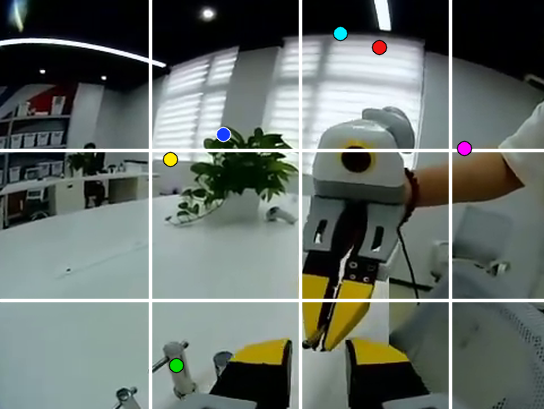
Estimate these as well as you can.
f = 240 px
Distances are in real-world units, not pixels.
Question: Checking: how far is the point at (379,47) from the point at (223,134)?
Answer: 2.24 m

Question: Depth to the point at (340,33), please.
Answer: About 2.31 m from the camera.

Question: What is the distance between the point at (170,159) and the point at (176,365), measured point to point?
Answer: I get 4.08 m.

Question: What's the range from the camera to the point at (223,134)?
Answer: 3.11 m.

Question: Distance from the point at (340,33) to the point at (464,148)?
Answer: Approximately 1.97 m.

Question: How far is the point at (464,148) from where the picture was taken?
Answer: About 1.76 m.

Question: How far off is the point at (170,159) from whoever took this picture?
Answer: It's 3.78 m away.

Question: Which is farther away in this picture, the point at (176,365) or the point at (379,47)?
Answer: It's the point at (379,47).

